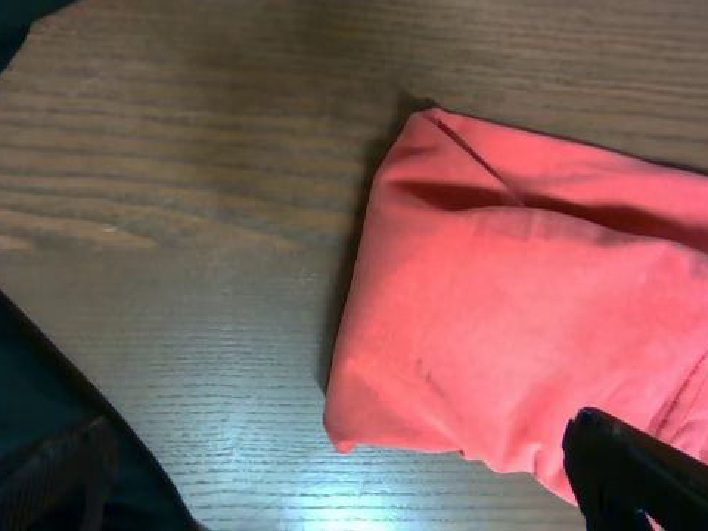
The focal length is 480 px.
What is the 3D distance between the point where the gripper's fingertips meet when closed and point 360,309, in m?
0.133

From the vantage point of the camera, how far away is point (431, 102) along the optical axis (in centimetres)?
26.5

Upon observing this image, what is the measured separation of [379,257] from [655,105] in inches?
7.69

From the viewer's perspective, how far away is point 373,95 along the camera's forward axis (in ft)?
0.853

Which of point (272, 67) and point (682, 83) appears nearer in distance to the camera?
point (272, 67)

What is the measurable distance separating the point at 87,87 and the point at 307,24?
0.119 m

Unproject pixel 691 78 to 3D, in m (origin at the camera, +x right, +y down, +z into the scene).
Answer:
(0.198, -0.110, 0.285)

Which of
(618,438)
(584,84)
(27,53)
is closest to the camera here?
(618,438)

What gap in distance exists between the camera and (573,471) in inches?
3.73

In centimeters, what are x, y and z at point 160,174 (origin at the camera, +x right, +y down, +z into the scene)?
(-10.1, -4.7, 24.7)

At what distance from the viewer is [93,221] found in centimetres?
24.3

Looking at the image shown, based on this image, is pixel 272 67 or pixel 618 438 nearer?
pixel 618 438

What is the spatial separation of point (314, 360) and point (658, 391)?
0.178 metres

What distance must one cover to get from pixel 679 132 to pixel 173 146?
0.289 m

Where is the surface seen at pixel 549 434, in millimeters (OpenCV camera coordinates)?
(102, 88, 252)

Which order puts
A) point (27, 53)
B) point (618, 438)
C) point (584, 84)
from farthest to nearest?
point (584, 84), point (27, 53), point (618, 438)

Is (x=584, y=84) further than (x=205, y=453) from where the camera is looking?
Yes

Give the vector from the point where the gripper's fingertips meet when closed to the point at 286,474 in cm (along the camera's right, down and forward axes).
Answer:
(-3.4, 8.1, 16.6)

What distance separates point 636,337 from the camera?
240 mm

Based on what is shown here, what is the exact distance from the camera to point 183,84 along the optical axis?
0.247 m

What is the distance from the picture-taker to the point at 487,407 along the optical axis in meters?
0.242

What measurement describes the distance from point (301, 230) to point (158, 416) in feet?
0.409

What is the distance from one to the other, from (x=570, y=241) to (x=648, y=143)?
0.105 meters

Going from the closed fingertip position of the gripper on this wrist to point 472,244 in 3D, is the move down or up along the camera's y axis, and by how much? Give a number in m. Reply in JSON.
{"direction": "up", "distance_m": 0.044}

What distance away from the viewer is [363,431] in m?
0.229

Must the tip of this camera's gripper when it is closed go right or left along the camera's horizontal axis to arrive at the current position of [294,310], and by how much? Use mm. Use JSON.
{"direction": "left", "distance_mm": 29}

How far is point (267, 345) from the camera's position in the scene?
0.257 meters
